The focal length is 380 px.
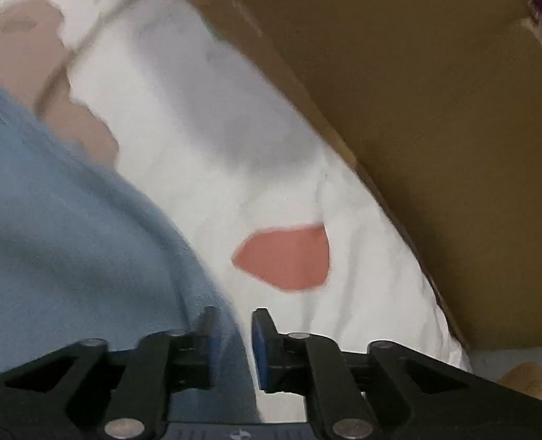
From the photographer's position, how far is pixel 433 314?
0.983 feet

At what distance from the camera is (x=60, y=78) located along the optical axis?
0.228 m

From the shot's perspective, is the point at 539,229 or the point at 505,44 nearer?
the point at 505,44

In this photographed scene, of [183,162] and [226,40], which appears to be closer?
[183,162]

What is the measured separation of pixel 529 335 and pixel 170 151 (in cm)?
32.6

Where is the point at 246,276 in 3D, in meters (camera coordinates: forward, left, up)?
(0.250, 0.016, -0.037)

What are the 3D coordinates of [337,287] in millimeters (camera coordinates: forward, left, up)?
(275, -49, -49)

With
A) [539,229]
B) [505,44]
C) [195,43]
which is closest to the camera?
[505,44]

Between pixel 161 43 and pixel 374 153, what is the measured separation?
0.203 metres

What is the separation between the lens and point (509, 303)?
273mm

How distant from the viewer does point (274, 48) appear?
33.4 cm

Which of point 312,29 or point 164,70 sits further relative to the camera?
point 312,29

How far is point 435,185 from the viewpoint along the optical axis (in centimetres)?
29.5

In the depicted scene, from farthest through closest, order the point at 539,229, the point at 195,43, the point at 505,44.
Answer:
the point at 195,43 → the point at 539,229 → the point at 505,44

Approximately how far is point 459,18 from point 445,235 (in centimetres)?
17.8

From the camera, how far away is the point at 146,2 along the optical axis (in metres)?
0.281

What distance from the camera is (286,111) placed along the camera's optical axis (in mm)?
307

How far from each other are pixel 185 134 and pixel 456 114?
19.8cm

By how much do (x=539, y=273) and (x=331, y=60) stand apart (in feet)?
0.817

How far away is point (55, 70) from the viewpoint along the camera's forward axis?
226 millimetres

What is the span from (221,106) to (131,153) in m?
0.081

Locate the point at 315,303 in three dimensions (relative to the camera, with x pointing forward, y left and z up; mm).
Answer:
(265, -32, -58)

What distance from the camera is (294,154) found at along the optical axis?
296 mm
